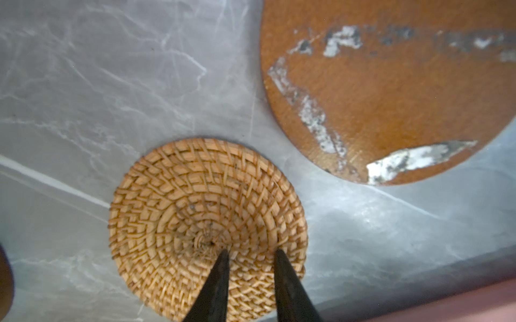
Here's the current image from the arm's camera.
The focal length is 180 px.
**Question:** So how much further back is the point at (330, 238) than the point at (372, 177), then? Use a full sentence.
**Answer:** Compared with the point at (372, 177), the point at (330, 238) is farther from the lens by 2.0 centimeters.

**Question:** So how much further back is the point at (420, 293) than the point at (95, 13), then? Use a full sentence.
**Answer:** Compared with the point at (95, 13), the point at (420, 293) is farther from the lens by 2.5 centimeters.

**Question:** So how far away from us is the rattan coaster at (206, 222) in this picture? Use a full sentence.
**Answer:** The rattan coaster at (206, 222) sits 9.6 centimeters from the camera.

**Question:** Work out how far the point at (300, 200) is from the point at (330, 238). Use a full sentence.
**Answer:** The point at (300, 200) and the point at (330, 238) are 2.9 centimeters apart.

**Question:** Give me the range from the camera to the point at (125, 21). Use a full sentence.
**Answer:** In camera coordinates, the point at (125, 21) has a depth of 7.9 centimeters.

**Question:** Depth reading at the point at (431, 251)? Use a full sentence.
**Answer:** The distance between the camera and the point at (431, 251) comes out to 9.8 centimeters.

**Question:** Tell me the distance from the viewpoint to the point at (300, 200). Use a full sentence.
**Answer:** The camera sees the point at (300, 200) at a depth of 9.3 centimeters.

